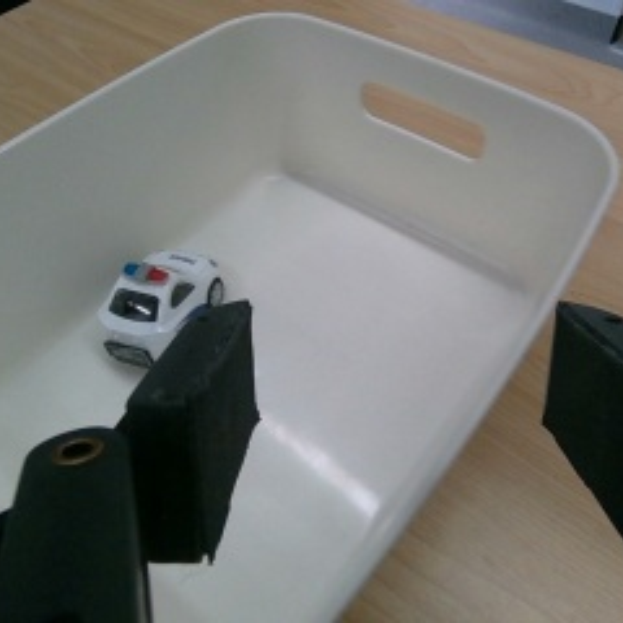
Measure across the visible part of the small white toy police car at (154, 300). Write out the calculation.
Real size ≈ 6.1 cm
Edge pixels: (105, 344), (204, 257)
Apparent size = √((204 − 105)² + (344 − 257)²) = 132 px
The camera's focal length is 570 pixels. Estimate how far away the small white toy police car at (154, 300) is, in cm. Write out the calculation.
Depth = focal length × real size / apparent size = 570 × 6.1 / 132 = 26.3 cm
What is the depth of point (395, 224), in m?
0.316
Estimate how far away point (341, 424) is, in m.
0.248
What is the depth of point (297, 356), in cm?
26.9
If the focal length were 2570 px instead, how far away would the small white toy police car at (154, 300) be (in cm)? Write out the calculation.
Depth = focal length × real size / apparent size = 2570 × 6.1 / 132 = 118.8 cm
